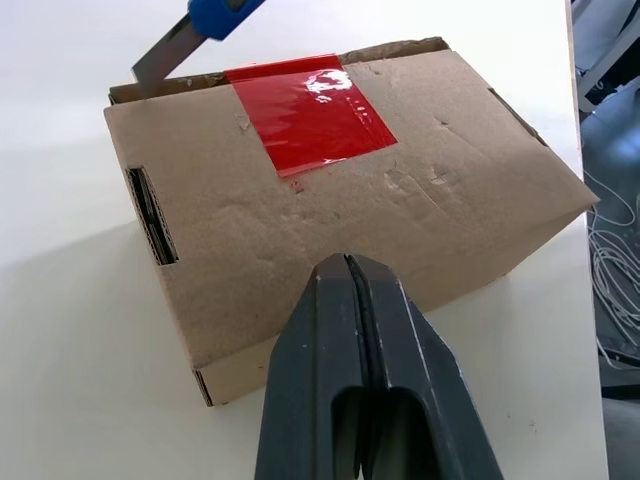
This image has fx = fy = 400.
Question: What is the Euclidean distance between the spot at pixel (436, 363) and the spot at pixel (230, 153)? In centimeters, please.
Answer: About 8.5 cm.

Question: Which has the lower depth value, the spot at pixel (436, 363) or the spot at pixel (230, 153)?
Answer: The spot at pixel (436, 363) sits closer.

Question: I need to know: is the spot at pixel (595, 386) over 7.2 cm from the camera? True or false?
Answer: true

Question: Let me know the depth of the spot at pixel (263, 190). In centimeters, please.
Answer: Approximately 11.2 cm.

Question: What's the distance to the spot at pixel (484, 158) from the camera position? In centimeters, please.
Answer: Somewhere near 13.5 cm.

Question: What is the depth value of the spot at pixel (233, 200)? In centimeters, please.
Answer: 10.9 cm, roughly.

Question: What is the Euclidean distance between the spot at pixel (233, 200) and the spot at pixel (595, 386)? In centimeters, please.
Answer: 16.0 cm or so.

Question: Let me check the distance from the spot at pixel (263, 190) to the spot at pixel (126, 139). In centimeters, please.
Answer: I get 4.5 cm.

